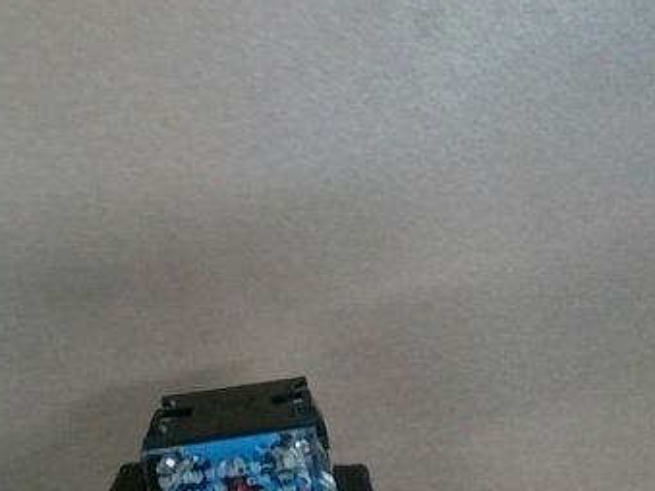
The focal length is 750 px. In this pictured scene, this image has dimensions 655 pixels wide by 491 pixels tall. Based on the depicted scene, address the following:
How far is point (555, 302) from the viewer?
0.737 feet

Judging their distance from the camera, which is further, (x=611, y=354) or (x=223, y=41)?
(x=611, y=354)

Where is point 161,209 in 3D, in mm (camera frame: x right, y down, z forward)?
(-47, -10, 211)

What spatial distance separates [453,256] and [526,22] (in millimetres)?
70

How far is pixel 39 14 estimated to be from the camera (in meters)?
0.201

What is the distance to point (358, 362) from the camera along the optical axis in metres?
0.222

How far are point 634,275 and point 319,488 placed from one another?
130mm

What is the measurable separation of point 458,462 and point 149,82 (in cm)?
14.4

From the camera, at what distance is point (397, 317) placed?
22.1 cm

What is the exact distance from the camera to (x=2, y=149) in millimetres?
205

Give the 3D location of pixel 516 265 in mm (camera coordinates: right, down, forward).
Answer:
(55, 6, 222)

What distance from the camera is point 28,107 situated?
20.4 centimetres

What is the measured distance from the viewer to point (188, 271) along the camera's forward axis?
0.214 meters

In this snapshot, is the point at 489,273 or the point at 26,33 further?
the point at 489,273

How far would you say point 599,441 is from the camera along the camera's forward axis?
0.759ft

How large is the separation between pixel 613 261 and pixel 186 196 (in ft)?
0.415

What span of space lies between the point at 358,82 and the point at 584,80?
0.065 m

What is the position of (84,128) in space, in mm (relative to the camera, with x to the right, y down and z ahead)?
(-68, -33, 206)

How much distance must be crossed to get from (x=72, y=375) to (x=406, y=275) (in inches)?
4.00

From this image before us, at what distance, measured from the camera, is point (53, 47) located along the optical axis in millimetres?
203
